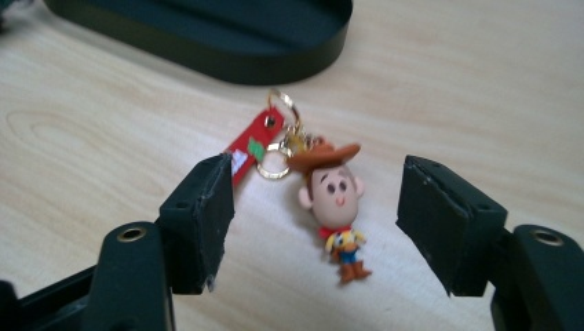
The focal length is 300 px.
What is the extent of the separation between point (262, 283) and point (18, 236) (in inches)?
4.99

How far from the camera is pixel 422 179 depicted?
0.082 meters

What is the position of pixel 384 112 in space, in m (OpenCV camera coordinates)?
(0.068, -0.038, 0.217)

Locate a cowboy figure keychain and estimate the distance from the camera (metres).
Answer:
(334, 207), 0.149 metres

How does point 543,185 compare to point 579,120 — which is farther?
point 579,120

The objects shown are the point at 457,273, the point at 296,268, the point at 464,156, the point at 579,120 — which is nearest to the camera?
the point at 457,273

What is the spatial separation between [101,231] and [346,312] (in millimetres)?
131

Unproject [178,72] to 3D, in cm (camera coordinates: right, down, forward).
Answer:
(-8.5, -7.0, 22.5)

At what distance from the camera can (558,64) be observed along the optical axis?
10.45 inches

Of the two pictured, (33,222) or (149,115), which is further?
(149,115)

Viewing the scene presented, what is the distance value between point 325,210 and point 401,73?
0.499 ft

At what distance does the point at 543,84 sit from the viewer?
24.8 centimetres

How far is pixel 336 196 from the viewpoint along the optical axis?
0.150m

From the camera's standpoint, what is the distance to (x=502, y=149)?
8.07 inches

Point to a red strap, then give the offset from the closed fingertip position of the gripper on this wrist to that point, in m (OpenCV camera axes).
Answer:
[254, 144], offset (-0.031, -0.019, 0.068)

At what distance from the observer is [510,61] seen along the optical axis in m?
0.262

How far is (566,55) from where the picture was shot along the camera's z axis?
272 mm

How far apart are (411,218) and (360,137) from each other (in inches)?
4.77

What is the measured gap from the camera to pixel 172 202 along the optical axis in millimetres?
73
